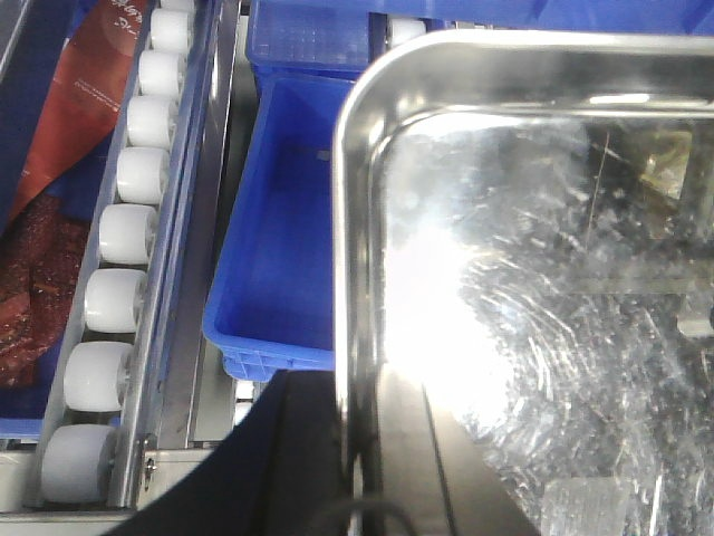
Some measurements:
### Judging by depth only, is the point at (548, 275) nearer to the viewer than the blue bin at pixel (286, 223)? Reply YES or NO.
YES

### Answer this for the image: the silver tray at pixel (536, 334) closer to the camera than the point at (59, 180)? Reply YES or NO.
YES

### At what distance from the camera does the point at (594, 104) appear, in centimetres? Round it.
17 centimetres

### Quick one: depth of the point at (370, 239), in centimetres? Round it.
16 centimetres

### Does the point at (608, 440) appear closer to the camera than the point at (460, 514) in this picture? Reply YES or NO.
NO

